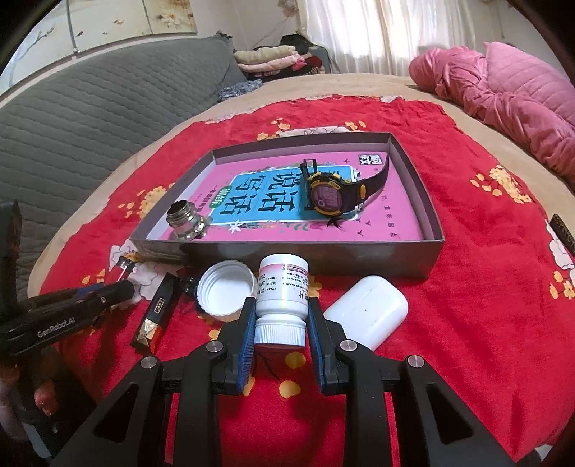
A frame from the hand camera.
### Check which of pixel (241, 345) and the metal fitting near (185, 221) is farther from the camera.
The metal fitting near (185, 221).

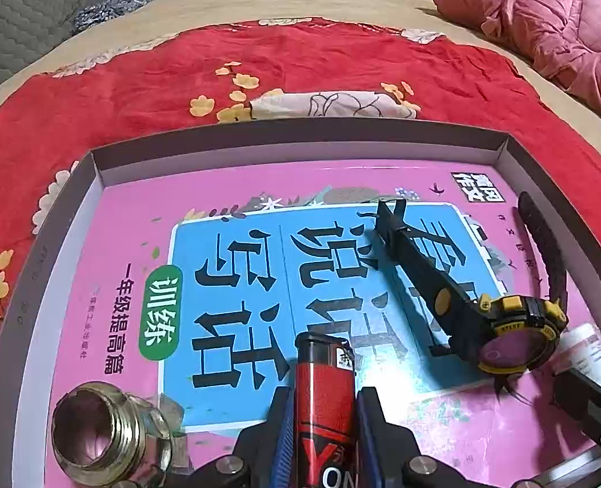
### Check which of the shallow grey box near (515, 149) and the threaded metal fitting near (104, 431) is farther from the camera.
The shallow grey box.

